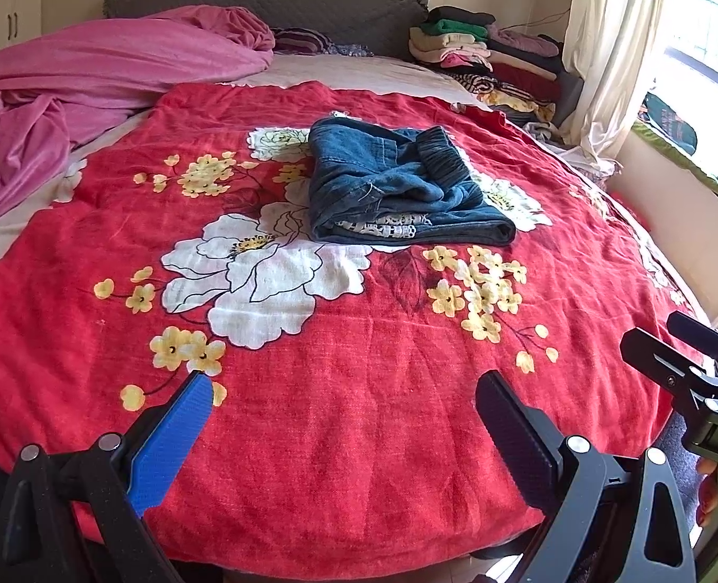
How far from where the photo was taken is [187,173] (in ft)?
0.996

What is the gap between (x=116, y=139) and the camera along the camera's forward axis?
41.3cm

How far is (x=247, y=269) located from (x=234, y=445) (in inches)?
4.54

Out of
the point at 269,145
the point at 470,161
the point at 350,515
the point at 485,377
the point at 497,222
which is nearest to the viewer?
the point at 485,377

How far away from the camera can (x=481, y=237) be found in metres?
0.273

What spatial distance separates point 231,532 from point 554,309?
274 mm

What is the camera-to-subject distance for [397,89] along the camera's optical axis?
85.2cm

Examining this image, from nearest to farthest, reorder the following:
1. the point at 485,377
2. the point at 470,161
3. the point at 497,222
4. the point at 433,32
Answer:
the point at 485,377
the point at 497,222
the point at 470,161
the point at 433,32

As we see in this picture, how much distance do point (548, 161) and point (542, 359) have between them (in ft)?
1.657

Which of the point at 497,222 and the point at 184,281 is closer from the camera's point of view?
the point at 184,281

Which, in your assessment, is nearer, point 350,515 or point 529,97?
point 350,515

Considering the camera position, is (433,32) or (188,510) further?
(433,32)

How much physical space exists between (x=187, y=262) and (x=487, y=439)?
228mm

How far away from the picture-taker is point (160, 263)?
204 mm

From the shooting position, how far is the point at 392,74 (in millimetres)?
1085

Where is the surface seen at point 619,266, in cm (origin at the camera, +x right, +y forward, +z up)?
(32.2, 30.6, 2.9)

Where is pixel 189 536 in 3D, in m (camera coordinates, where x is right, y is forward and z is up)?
(-0.081, 0.109, -0.121)

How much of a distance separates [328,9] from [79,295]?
6.986 ft

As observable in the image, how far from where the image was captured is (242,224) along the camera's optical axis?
25.1 centimetres

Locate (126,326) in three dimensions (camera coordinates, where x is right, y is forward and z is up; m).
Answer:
(-0.148, 0.169, -0.023)

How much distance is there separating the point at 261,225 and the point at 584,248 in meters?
0.354

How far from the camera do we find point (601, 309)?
0.245 metres

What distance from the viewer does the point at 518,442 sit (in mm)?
77
